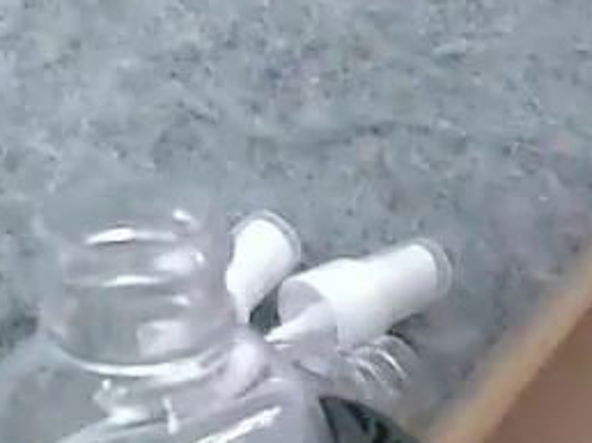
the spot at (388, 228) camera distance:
32 cm.
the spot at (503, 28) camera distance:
38 cm.
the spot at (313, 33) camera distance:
35 cm.
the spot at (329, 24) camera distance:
36 cm.
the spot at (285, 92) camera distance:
34 cm.
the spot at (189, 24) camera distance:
34 cm.
